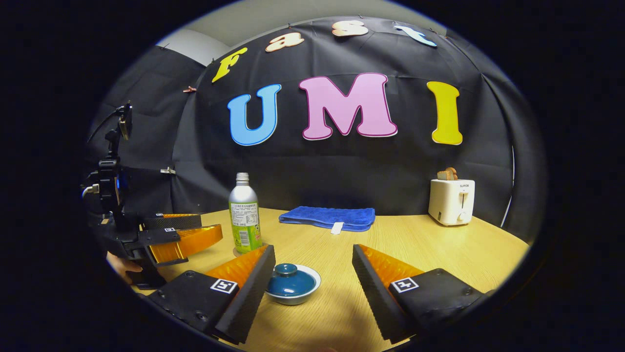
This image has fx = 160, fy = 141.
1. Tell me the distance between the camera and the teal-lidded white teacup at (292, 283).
0.138 m
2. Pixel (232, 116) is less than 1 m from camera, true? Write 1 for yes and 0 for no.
1
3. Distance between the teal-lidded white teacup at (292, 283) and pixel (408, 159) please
0.572 m
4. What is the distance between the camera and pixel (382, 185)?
0.568 m
